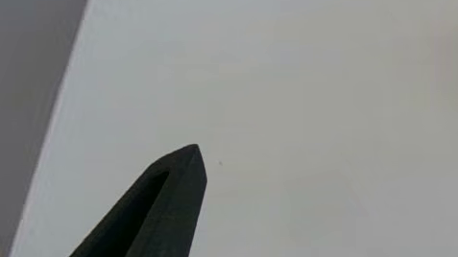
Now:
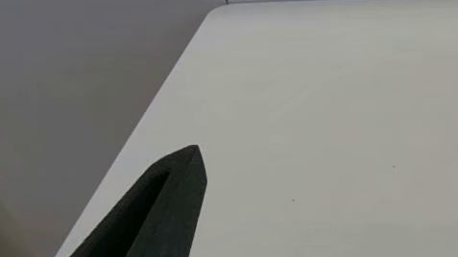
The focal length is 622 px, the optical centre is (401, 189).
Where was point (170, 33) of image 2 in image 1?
[62, 5]
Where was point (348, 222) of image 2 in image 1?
[289, 182]
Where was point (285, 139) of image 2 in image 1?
[207, 105]
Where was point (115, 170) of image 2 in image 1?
[40, 179]
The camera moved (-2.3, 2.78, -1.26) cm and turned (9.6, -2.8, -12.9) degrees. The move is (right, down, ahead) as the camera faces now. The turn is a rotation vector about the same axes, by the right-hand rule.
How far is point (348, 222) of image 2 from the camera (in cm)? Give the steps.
Match in image 1: (289, 182)
Lens distortion: small
Corrected for the turn = (289, 182) rotated by (-9.6, 2.8, 12.9) degrees = (312, 264)
Shift in y = 264 - 222 = 42 px
Pixels from centre = 264 - 189 = 75 px
Depth = (focal length * move down - pixels from centre * move ahead) / shift = (622 * 2.78 - 75 * (-1.26)) / 42 = (1729.16 - (-94.5)) / 42 = 1823.66 / 42 = 43.4 cm
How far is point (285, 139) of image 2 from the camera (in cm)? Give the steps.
Match in image 1: (207, 105)
Lens distortion: small
Corrected for the turn = (207, 105) rotated by (-9.6, 2.8, 12.9) degrees = (253, 173)
Shift in y = 173 - 139 = 34 px
Pixels from centre = 173 - 189 = -16 px
Depth = (focal length * move down - pixels from centre * move ahead) / shift = (622 * 2.78 - (-16) * (-1.26)) / 34 = (1729.16 - 20.16) / 34 = 1709 / 34 = 50.3 cm
